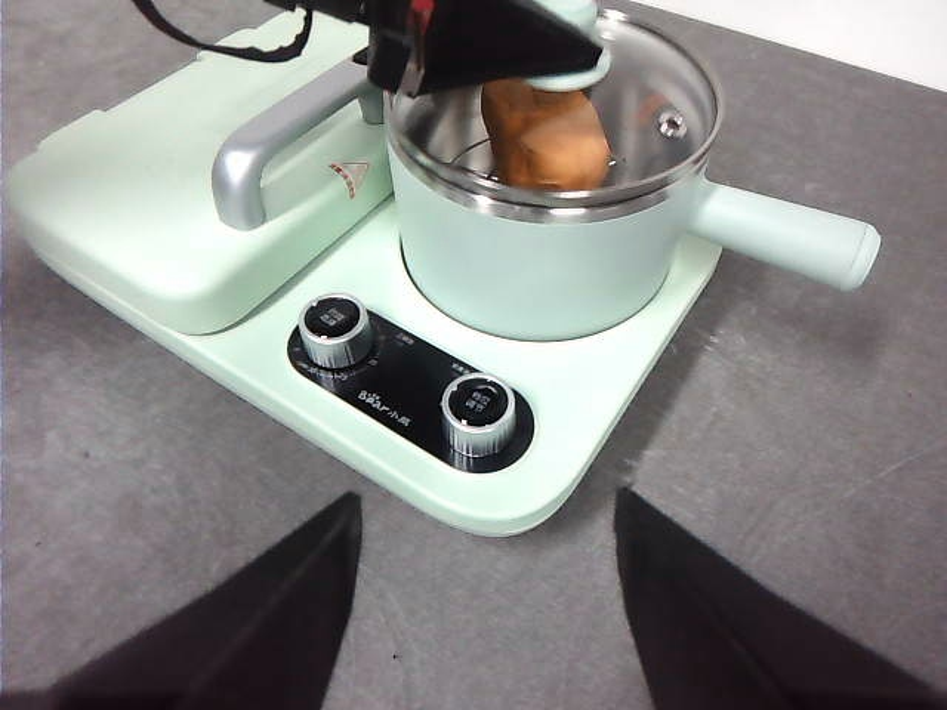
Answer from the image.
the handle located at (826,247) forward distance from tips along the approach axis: 191 mm
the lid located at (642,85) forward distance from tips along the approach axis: 268 mm
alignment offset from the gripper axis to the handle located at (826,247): 151 mm right; 8 mm up
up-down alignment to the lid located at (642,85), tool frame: 76 mm up
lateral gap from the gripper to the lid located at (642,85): 81 mm right
